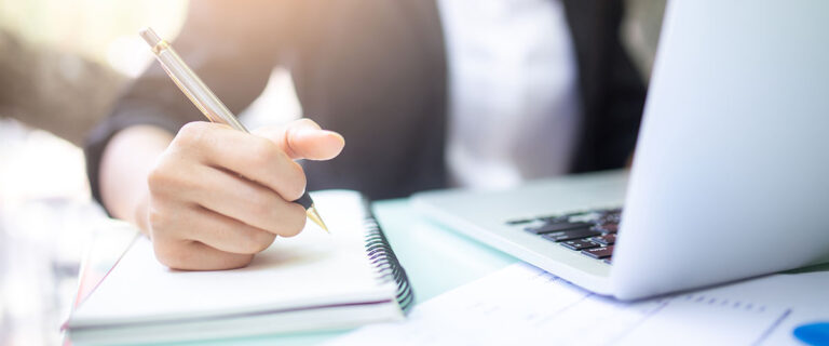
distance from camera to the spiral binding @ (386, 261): 32.8 cm
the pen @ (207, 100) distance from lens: 34.3 cm
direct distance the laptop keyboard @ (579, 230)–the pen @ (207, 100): 24.1 cm
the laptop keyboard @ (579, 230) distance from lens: 39.7 cm
